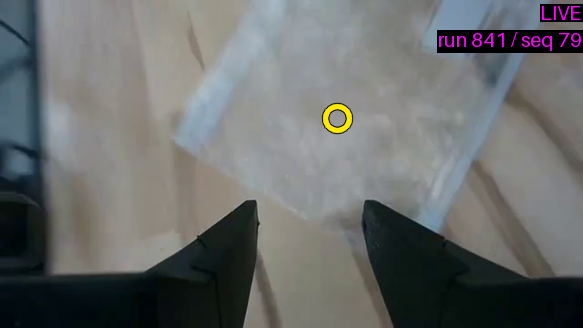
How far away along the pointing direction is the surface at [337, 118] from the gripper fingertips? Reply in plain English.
The along-axis distance from the fingertips to the surface at [337, 118] works out to 6.3 cm.
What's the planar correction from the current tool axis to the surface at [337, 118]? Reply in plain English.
To face the surface at [337, 118] head-on, the hand should translate 1.4 cm to the right and 2.1 cm up.
